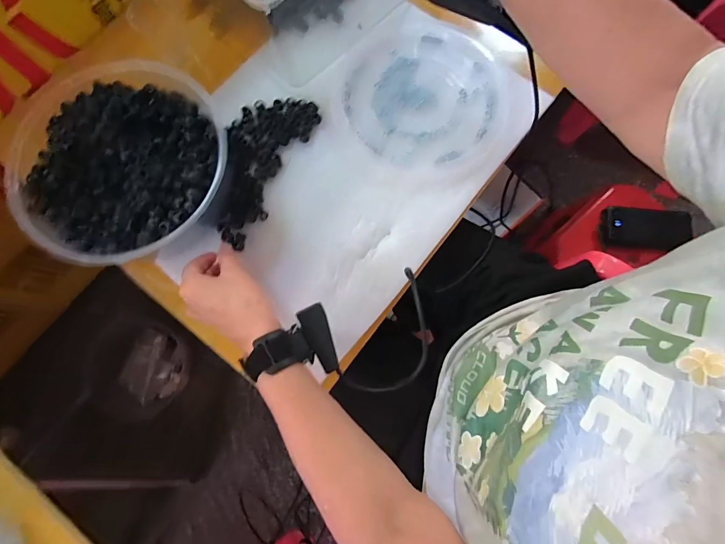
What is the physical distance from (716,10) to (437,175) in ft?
1.982

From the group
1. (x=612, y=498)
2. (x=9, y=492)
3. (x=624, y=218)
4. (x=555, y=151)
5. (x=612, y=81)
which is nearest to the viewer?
(x=612, y=498)

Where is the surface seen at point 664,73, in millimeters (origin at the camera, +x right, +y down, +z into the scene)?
(242, -160, 290)

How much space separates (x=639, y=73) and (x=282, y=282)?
41.6 cm

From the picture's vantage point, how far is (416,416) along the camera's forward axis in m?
0.483

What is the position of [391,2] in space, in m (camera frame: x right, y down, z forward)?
(0.045, -0.418, 0.560)

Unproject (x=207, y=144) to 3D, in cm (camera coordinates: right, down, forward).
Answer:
(-19.4, -15.9, 45.1)

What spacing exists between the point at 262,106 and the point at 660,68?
45.5 centimetres

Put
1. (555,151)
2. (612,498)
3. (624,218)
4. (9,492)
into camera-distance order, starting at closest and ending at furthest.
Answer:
(612,498), (9,492), (624,218), (555,151)

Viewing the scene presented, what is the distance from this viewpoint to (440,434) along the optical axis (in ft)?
1.442

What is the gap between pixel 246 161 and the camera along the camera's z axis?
0.503m

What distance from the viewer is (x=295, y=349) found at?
0.367 metres

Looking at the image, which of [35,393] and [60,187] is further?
[35,393]

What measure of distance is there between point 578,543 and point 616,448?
0.063 m

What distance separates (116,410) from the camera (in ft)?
3.759

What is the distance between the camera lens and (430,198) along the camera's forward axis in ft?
1.618

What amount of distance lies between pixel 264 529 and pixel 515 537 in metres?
0.923

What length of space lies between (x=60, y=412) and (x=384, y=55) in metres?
1.294

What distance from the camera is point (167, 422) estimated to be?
3.944ft

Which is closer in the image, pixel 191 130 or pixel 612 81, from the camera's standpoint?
pixel 612 81

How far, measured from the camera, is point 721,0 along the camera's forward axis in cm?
60.9

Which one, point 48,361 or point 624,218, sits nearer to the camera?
point 624,218

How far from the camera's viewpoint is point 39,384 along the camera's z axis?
1.057 meters
